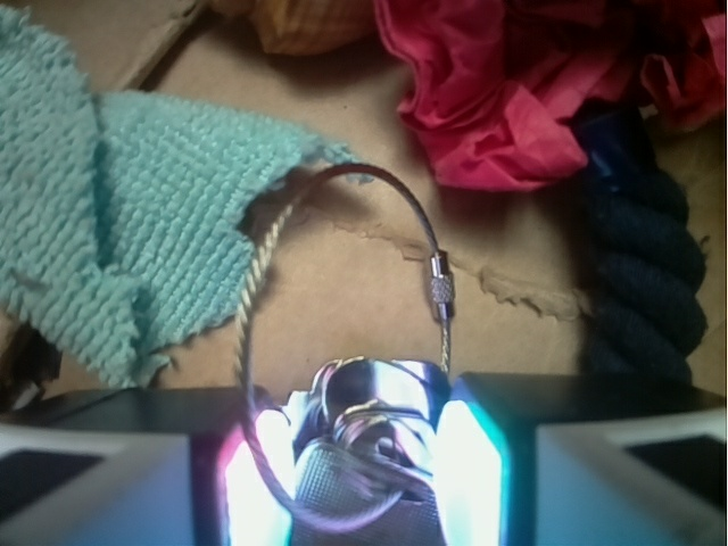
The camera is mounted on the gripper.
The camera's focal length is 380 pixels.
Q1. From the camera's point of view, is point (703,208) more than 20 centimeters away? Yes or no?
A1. no

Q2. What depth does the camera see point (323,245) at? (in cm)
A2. 7.4 centimeters

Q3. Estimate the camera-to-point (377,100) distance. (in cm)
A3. 7.9 centimeters

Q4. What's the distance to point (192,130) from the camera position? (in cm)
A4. 5.7 centimeters

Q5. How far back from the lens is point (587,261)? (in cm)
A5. 7.7 centimeters

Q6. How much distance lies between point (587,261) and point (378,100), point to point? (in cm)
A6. 5.6 centimeters

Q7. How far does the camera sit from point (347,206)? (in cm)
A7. 7.5 centimeters

